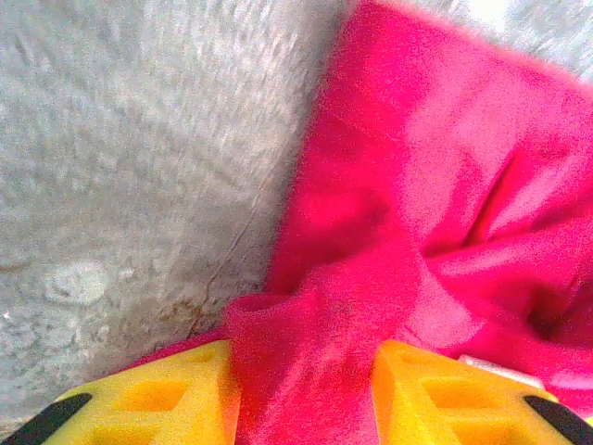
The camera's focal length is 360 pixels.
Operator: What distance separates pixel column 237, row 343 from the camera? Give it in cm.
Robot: 8 cm
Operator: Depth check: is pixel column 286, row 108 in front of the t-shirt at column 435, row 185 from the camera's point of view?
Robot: yes
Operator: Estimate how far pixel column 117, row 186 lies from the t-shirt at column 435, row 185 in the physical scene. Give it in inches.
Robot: 3 in
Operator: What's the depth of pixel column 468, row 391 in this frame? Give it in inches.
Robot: 3 in
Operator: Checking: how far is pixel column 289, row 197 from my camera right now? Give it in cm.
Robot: 9 cm
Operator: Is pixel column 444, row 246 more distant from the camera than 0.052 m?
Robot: yes
